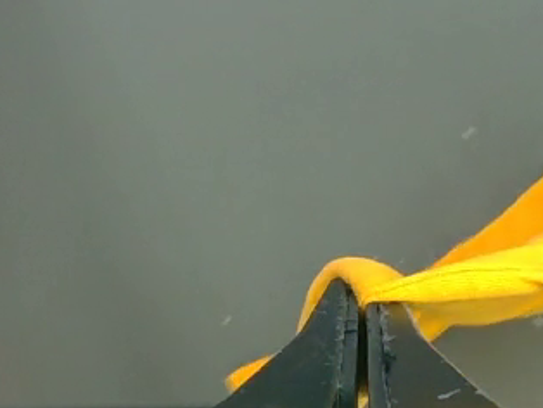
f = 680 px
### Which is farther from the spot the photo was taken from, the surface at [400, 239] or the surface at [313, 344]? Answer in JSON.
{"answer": "surface at [400, 239]"}

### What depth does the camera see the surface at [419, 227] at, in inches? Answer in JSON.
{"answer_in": 22.4}

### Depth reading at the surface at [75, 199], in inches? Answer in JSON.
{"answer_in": 23.3}

